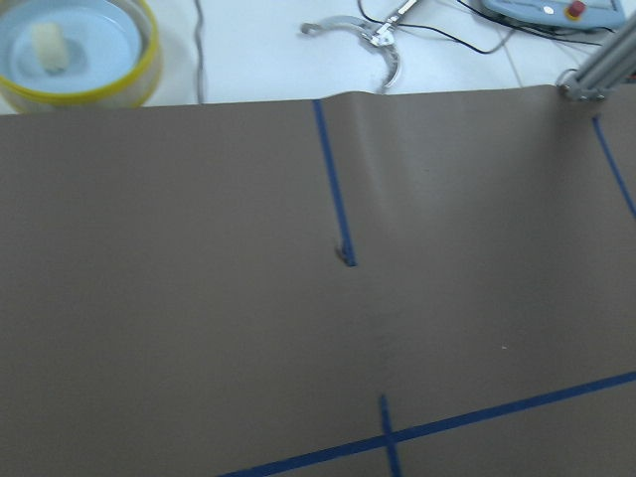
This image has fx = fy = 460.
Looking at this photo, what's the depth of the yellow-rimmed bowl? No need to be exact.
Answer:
approximately 601 mm
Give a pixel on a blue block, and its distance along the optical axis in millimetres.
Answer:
no blue block in view
